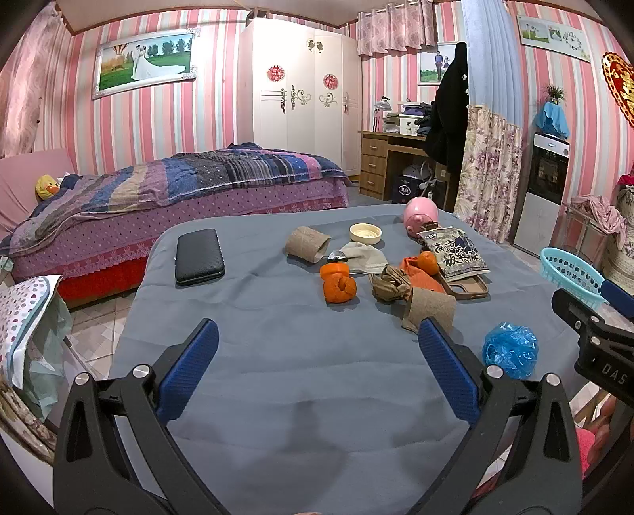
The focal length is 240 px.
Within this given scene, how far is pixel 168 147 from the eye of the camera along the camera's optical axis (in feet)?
7.646

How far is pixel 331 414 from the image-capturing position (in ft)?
0.568

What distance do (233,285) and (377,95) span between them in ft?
10.857

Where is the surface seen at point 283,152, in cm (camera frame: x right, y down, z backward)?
(-21.5, -65.2, -150.2)

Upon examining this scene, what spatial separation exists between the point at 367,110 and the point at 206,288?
3377 mm

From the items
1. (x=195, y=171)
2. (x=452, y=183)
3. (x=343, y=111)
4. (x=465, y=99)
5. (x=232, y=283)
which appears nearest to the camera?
(x=232, y=283)

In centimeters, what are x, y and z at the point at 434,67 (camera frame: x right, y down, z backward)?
(131.2, -205.7, -191.2)

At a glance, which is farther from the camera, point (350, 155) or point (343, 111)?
point (350, 155)

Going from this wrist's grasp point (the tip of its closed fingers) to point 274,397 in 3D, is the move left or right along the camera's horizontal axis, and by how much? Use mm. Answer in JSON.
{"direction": "left", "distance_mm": 38}

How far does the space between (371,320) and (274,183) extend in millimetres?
1075

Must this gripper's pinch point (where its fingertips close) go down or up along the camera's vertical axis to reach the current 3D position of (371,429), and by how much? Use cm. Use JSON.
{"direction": "down", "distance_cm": 11.1}

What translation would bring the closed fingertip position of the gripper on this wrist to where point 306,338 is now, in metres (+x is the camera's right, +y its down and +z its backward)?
(-0.011, 0.058, -0.121)

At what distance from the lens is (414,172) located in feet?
7.532

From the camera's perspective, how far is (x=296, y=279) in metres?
0.348

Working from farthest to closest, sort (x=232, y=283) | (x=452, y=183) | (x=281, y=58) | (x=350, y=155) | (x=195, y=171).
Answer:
(x=350, y=155), (x=281, y=58), (x=452, y=183), (x=195, y=171), (x=232, y=283)

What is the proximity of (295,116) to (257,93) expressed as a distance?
537 millimetres

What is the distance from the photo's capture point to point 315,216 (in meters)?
0.549

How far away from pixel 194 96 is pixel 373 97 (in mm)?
2299

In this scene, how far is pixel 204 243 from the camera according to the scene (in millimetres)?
404

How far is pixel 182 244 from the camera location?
0.398 meters

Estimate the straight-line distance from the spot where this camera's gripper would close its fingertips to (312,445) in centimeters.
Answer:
11.7

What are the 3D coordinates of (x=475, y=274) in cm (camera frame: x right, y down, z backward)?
(25.8, 3.6, -33.7)

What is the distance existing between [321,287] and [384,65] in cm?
335.8

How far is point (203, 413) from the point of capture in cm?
16.2

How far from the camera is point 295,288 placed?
0.331 metres

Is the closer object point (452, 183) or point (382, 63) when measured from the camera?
point (452, 183)
